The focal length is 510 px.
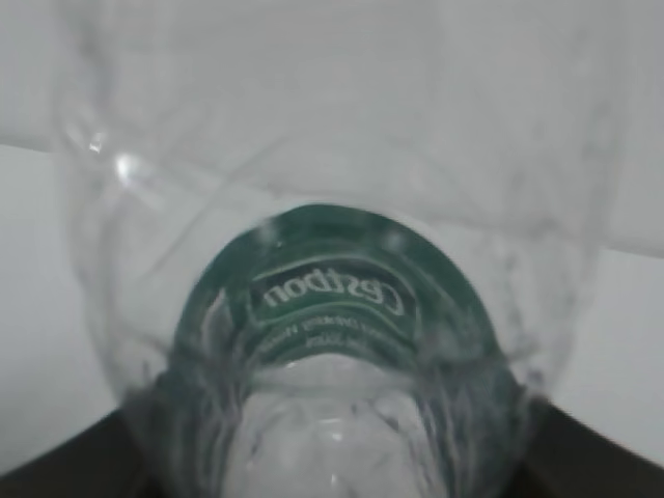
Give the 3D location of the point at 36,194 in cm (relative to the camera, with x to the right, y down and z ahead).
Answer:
(-24.1, -2.9, 41.5)

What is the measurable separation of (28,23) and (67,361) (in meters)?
0.305

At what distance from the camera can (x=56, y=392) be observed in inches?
10.03

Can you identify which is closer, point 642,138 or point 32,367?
point 32,367

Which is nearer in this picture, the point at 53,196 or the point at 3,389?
the point at 3,389

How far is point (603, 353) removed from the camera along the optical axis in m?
0.304

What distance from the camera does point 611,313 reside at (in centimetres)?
33.6

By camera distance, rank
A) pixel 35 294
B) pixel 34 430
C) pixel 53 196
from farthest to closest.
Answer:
pixel 53 196, pixel 35 294, pixel 34 430

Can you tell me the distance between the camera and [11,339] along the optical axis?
0.282 m

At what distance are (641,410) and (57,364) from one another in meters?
0.307

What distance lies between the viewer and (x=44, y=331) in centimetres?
29.0

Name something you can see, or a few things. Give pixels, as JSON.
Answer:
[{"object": "Nongfu Spring water bottle", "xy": [333, 311]}]

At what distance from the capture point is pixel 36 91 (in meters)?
0.456

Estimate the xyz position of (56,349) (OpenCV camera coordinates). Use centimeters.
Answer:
(-15.1, 6.5, 27.9)

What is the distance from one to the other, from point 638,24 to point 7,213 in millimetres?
463

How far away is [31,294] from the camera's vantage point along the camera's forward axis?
1.034 ft

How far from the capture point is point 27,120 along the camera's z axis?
0.475 metres

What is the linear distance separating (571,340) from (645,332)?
0.052 m
